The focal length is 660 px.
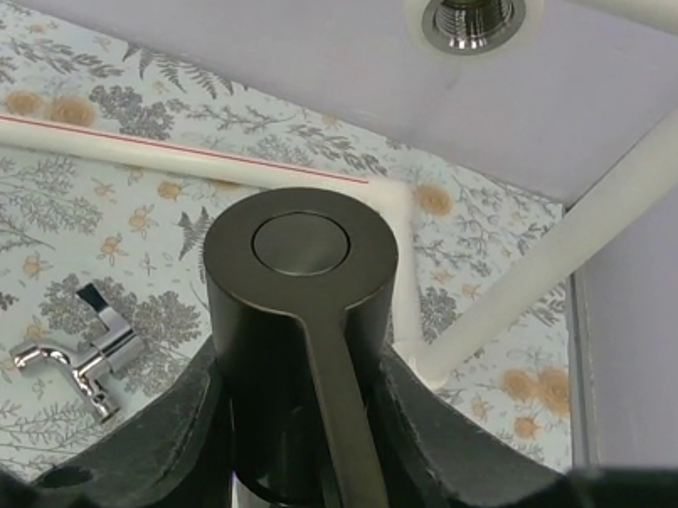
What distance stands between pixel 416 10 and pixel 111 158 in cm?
44.5

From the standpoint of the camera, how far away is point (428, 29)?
19.4cm

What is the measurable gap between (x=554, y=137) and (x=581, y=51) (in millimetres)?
104

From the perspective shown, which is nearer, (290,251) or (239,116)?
(290,251)

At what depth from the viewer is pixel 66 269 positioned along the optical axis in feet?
1.66

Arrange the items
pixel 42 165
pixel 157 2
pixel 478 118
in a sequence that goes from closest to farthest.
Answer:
pixel 42 165, pixel 157 2, pixel 478 118

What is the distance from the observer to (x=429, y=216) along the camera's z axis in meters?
0.67

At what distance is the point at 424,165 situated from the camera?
2.308ft

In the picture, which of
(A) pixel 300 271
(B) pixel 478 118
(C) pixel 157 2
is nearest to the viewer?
(A) pixel 300 271

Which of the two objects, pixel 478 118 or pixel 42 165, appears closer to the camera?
pixel 42 165

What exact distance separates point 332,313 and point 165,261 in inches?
18.31

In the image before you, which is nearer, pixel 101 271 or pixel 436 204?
pixel 101 271

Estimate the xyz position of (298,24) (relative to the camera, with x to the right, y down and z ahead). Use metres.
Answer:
(-0.039, -0.217, 0.627)

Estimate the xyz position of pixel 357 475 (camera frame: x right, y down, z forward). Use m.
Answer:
(0.002, 0.029, 0.085)

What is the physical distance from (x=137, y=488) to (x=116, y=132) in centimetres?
57.3

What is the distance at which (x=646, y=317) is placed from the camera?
632 mm

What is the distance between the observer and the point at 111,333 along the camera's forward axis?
0.47 m

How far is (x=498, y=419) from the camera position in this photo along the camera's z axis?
1.859 ft

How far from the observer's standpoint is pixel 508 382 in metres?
0.59

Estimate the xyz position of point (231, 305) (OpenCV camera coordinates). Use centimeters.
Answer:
(-1.6, 0.8, 10.0)

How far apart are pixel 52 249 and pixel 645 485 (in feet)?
1.76

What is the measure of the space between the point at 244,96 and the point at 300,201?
1.912ft

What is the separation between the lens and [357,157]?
67.7 cm
